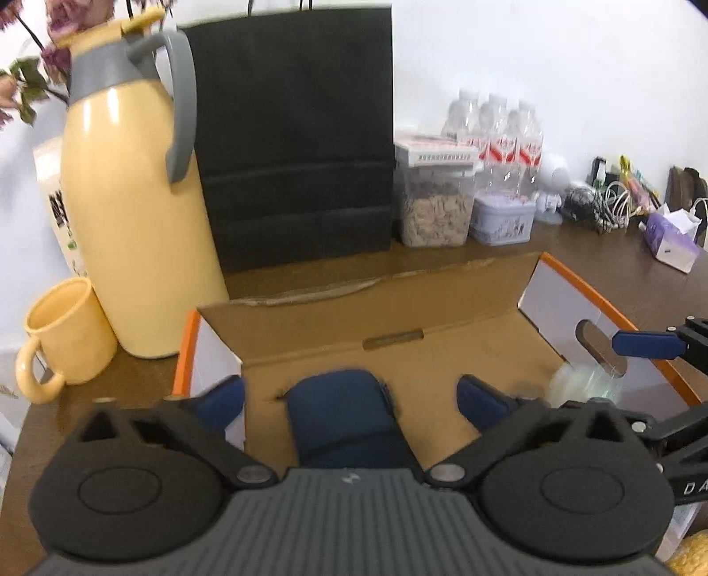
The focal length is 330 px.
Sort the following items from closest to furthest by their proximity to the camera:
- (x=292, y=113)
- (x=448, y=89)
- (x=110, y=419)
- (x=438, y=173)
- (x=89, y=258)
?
(x=110, y=419) → (x=89, y=258) → (x=292, y=113) → (x=438, y=173) → (x=448, y=89)

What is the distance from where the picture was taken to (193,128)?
0.199 meters

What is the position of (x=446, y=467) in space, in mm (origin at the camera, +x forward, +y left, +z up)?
(61, -20, -36)

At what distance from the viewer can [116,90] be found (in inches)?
6.71

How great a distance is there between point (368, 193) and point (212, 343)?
0.266 meters

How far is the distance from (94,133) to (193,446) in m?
0.251

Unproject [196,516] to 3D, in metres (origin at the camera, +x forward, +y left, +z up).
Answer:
(0.043, 0.027, -0.038)

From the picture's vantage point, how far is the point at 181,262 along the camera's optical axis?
0.260 m

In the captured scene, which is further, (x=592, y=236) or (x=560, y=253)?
(x=592, y=236)

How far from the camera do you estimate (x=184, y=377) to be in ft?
0.571

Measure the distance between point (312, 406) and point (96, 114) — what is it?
0.275 meters

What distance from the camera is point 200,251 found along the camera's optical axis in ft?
0.923

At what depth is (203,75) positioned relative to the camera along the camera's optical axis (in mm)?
284

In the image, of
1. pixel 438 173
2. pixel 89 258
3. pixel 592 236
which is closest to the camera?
pixel 89 258

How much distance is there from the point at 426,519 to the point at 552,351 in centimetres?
29.5

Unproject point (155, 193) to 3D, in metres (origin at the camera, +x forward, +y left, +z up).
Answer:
(0.219, 0.155, 0.081)

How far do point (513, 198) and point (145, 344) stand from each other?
0.529 meters

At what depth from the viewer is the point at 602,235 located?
51.6 cm

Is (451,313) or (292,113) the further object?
(292,113)

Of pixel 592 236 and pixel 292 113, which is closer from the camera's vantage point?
pixel 292 113

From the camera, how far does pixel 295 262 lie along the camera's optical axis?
430 millimetres

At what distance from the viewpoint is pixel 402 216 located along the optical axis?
0.441m

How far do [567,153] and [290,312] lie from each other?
674mm
